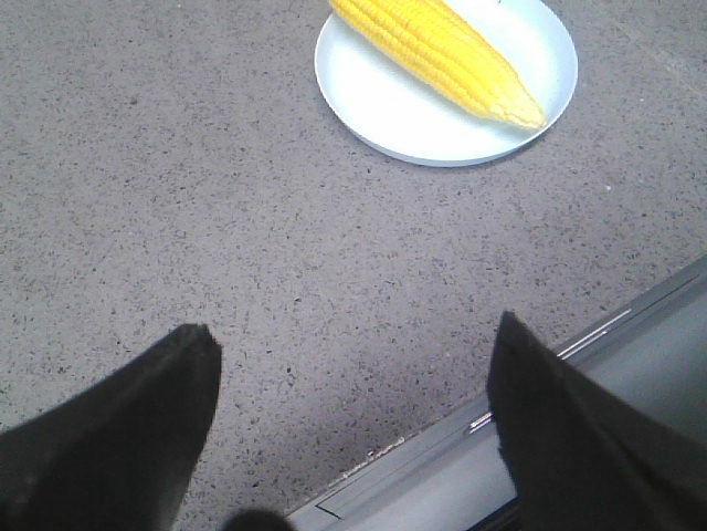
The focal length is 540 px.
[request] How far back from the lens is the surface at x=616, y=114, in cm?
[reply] about 38 centimetres
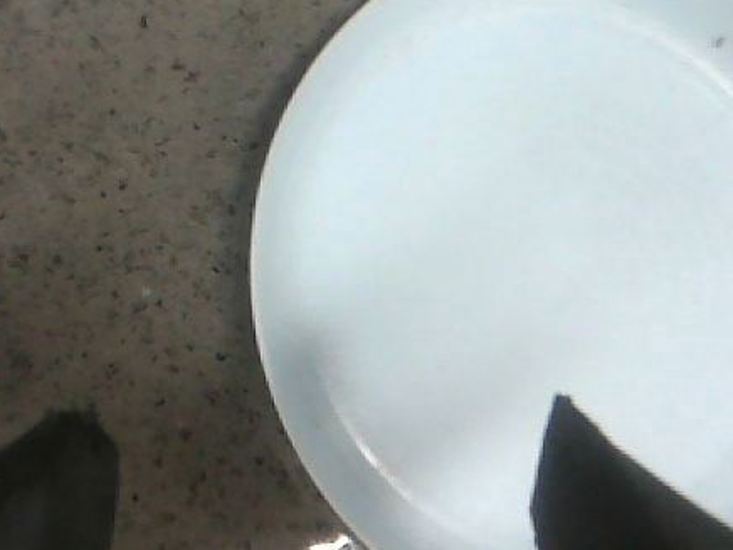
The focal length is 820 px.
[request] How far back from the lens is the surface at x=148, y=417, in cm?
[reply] about 20 centimetres
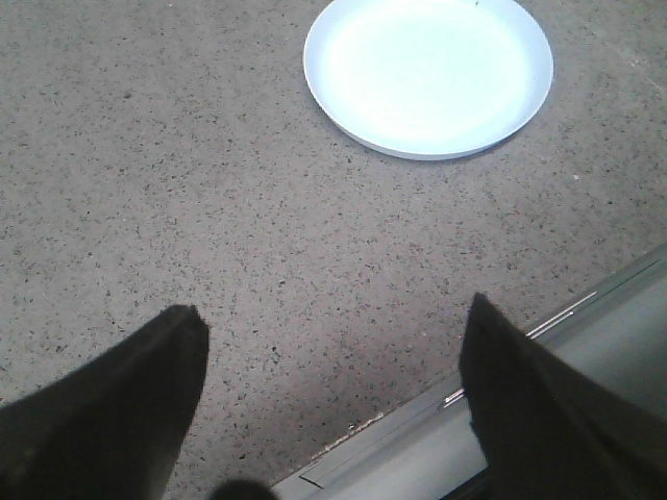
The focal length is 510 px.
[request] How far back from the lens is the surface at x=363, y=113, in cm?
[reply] about 38 centimetres
